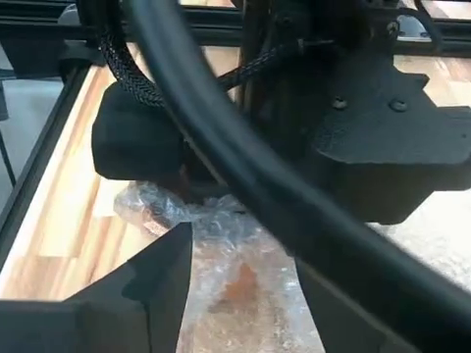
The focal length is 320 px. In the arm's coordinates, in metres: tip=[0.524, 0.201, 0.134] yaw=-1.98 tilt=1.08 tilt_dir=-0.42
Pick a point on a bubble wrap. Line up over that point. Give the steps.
Bubble wrap: pixel (246, 317)
Where the gripper would land: (223, 338)
Gap right in the image ≈ 0.017 m
Gap up in the image ≈ 0.014 m
Image right, in the arm's axes = (cos(yaw), sin(yaw)) = (cos(-1.98), sin(-1.98)) = (-0.398, -0.917)
Image up, in the arm's axes = (-sin(yaw), cos(yaw)) = (0.917, -0.398)
Move = gap right · image right + gap up · image up = 0.017 · (-0.398, -0.917) + 0.014 · (0.917, -0.398) = (0.006, -0.021) m
New position = tip + move = (0.524, 0.201) + (0.006, -0.021) = (0.530, 0.180) m
Length of the move = √(0.006² + (-0.021)²) = 0.022 m
Lined up already (within 0.02 m)? 0.022 ≥ 0.02, so no
